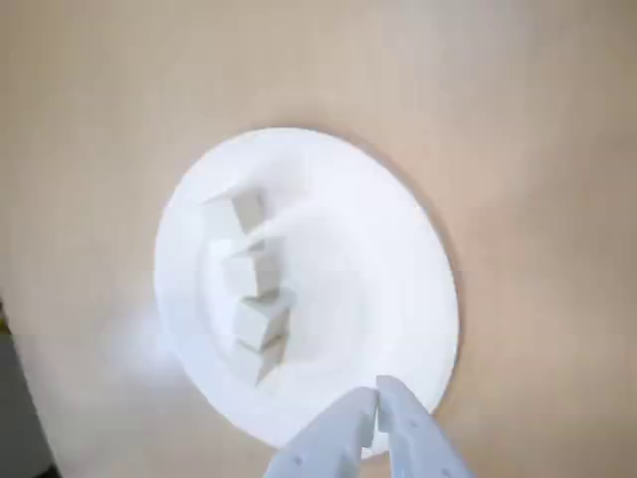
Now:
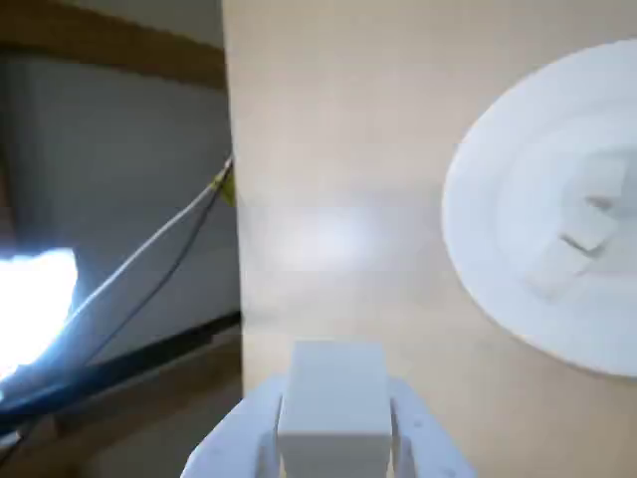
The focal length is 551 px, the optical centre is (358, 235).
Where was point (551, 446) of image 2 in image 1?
out of view
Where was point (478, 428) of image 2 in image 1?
out of view
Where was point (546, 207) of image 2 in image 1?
[203, 373]
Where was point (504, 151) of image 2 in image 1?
[153, 328]
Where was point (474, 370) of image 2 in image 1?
out of view
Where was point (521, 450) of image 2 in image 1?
out of view
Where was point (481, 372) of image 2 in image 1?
out of view
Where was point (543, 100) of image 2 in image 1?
[163, 268]
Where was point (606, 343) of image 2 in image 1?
out of view
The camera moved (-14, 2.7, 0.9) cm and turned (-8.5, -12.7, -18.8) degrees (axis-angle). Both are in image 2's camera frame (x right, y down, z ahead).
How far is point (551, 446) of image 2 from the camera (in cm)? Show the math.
Match in image 1: out of view, so can't triangulate
Estimated depth ≈ 31.4 cm
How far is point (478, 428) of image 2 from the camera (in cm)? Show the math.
Match in image 1: out of view, so can't triangulate
Estimated depth ≈ 35.3 cm
